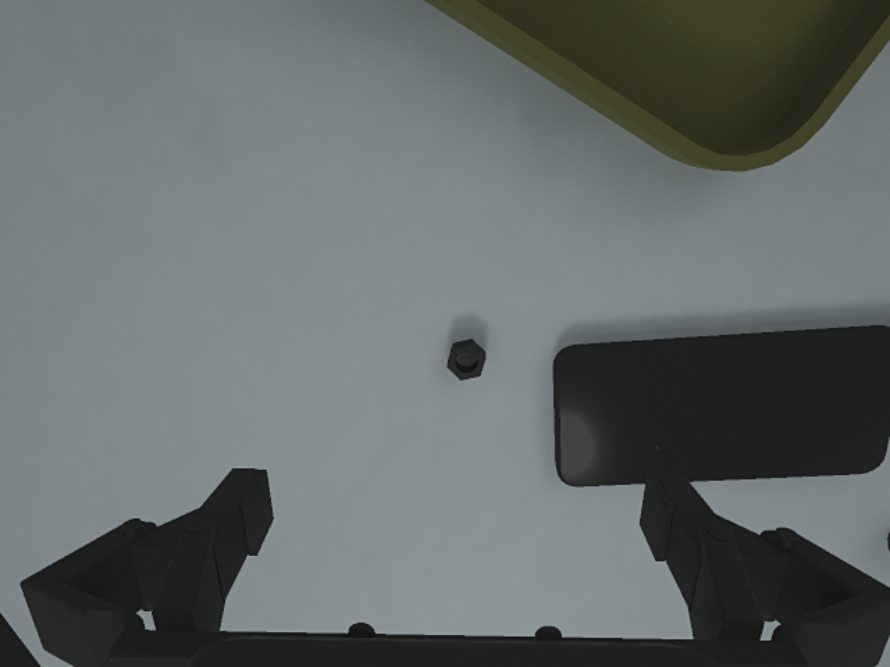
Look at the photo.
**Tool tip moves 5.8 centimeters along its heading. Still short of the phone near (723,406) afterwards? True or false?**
true

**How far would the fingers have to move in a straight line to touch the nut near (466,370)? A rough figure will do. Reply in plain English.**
Straight-line range from the fingertips to the nut near (466,370): 11 centimeters.

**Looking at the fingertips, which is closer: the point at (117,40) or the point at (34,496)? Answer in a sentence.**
Between the point at (117,40) and the point at (34,496), my fingertips are closest to the point at (117,40).

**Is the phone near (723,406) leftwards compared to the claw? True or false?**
false

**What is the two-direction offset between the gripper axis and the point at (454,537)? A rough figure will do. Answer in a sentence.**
In the plane perpendicular to the gripper's axis, the tool must move to align with the point at (454,537) by 0 centimeters to the left and 11 centimeters down.

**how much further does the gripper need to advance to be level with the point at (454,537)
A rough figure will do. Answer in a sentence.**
The fingertips would draw level with the point at (454,537) after a forward move of 11 centimeters.

